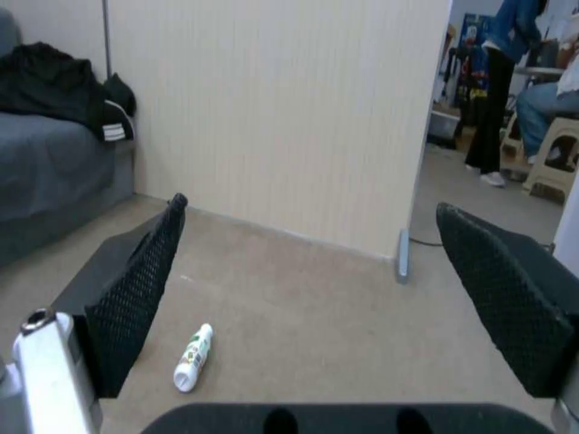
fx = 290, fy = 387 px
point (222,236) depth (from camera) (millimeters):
1146
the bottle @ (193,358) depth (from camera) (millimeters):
632
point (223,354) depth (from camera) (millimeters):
705
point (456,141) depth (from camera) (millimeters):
3876
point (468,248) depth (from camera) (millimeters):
99
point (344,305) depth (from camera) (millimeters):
904
